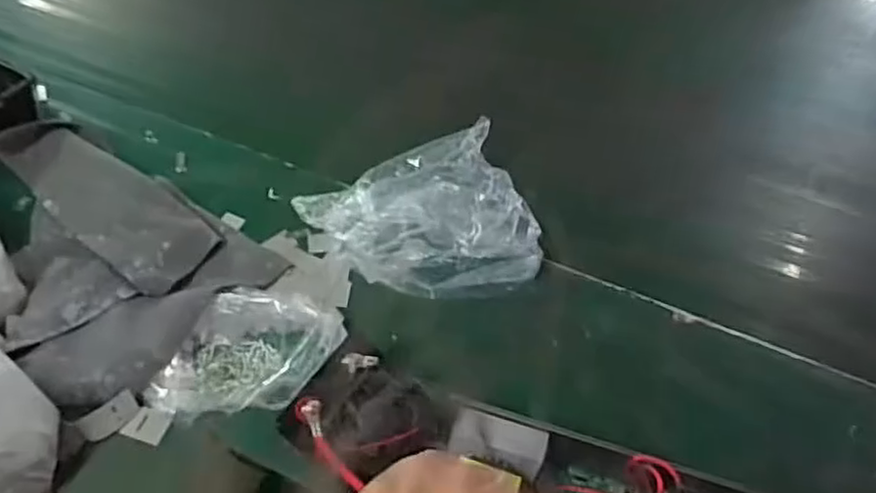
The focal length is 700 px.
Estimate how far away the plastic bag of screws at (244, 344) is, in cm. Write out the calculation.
Edges: (144, 399), (343, 318)
Actual span: about 18.0 cm
Span in pixels = sqrt((343 - 144)^2 + (399 - 318)^2) = 215 px
Depth = focal length * actual span / span in pixels = 700 * 18.0 / 215 = 58.6 cm
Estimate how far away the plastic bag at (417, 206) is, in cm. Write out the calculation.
Edges: (292, 208), (490, 122)
Actual span: about 20.6 cm
Span in pixels = sqrt((490 - 292)^2 + (208 - 122)^2) = 216 px
Depth = focal length * actual span / span in pixels = 700 * 20.6 / 216 = 66.8 cm
